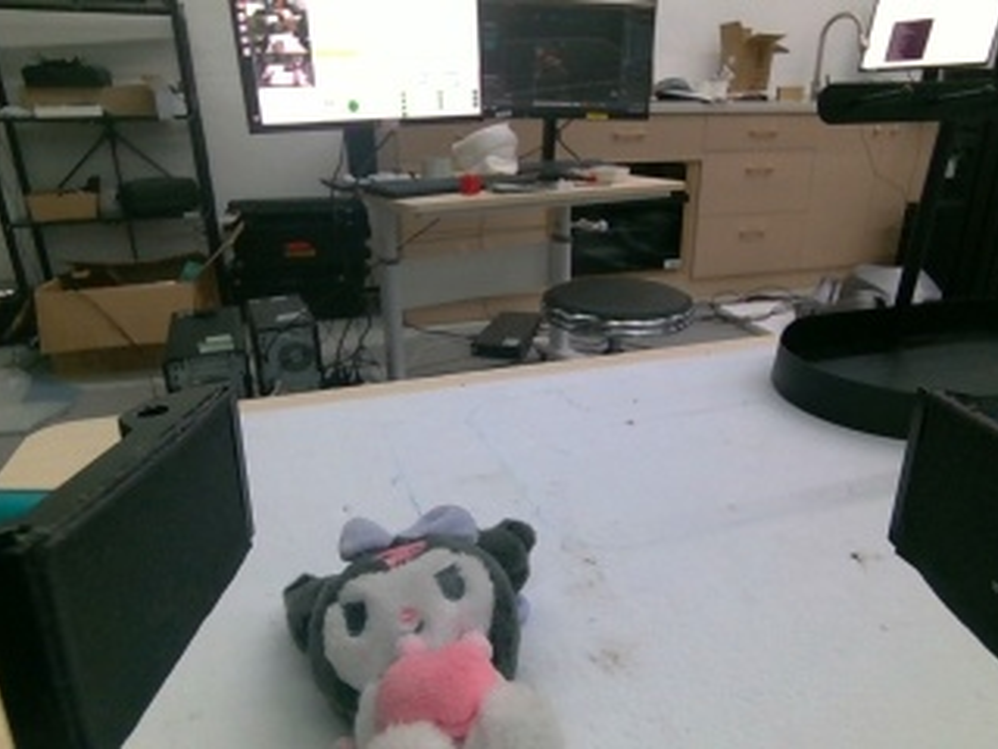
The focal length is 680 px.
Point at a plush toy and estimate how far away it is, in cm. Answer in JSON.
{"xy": [403, 625], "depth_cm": 18.5}
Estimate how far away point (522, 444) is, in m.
0.39
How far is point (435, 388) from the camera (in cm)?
47.0
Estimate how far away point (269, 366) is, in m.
1.65
